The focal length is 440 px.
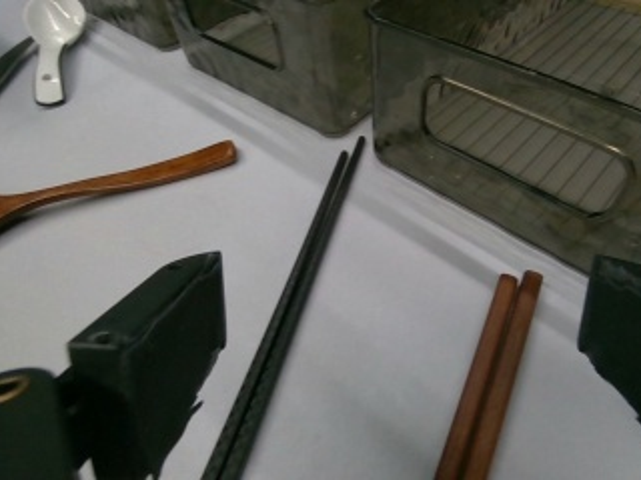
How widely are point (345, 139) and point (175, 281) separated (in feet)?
0.60

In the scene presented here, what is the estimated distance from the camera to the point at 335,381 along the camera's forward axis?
15.9 centimetres

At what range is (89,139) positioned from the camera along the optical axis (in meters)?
0.28

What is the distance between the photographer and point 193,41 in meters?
0.29

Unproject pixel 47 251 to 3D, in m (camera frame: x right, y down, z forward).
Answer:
(-0.132, 0.005, 0.222)

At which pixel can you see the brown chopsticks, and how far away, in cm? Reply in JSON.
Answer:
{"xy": [489, 381], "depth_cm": 14.9}

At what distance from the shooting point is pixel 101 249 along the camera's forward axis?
218mm

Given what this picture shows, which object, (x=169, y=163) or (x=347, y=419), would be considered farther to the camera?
(x=169, y=163)

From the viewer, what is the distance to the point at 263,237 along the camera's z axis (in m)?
0.21

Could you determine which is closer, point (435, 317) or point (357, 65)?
point (435, 317)

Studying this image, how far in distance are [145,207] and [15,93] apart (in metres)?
0.18

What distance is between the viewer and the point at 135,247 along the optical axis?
21.6 cm

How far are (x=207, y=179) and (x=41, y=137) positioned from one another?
0.12 metres

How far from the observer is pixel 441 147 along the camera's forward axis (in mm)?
187

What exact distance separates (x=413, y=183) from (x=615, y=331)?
0.15 m

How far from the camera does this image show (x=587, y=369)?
14.7 cm

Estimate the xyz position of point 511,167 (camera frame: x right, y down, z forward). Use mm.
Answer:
(98, -37, 214)

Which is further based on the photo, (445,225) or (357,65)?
(357,65)
